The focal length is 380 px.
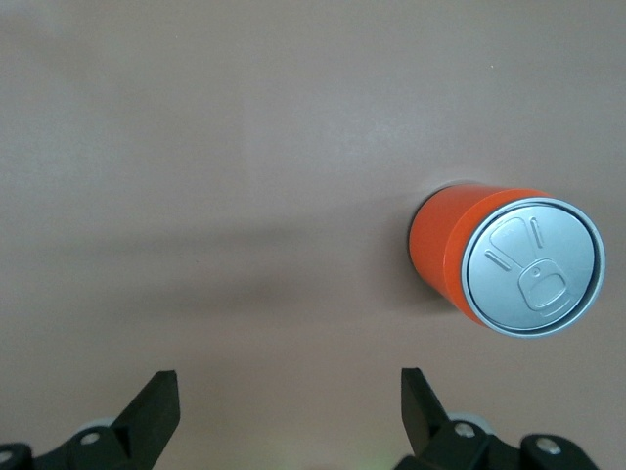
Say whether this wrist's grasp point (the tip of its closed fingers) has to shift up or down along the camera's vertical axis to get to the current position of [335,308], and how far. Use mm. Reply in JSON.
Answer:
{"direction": "down", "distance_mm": 64}

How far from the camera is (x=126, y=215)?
618 mm

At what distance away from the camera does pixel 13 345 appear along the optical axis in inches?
25.69

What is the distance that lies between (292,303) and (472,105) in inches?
17.00

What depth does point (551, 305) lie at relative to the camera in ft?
1.45

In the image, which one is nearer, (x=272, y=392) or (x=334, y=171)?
(x=334, y=171)

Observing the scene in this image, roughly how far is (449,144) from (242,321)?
0.45 m

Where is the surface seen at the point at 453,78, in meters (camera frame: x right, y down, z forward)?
(0.214, -0.245, 0.584)

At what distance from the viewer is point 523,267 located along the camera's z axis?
1.416 feet

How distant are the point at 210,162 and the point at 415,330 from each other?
44.4cm

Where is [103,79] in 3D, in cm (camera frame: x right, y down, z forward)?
(-32.9, -24.3, 58.1)

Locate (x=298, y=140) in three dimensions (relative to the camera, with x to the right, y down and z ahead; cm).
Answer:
(-2.6, -15.2, 59.9)

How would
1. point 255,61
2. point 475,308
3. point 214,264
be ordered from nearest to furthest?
point 475,308
point 255,61
point 214,264

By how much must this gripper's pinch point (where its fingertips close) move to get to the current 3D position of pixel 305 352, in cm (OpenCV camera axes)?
(-0.6, 14.4, 49.7)

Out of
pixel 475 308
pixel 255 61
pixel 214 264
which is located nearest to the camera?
pixel 475 308

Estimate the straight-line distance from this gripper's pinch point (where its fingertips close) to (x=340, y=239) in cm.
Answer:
46.9

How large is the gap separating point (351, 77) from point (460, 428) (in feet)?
1.85

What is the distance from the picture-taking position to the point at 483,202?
0.45 m

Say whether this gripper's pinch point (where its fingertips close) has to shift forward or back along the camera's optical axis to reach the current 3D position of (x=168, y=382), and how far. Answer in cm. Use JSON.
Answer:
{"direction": "back", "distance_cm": 2.4}

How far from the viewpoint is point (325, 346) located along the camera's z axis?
0.66 metres

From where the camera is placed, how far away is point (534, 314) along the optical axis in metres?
0.44

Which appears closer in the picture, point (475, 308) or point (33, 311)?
point (475, 308)

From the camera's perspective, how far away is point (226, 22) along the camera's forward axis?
56.8 cm

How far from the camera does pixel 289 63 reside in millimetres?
579

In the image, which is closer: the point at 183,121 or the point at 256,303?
the point at 183,121

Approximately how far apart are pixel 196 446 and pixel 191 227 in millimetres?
405

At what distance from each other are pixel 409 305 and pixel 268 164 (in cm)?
33.5
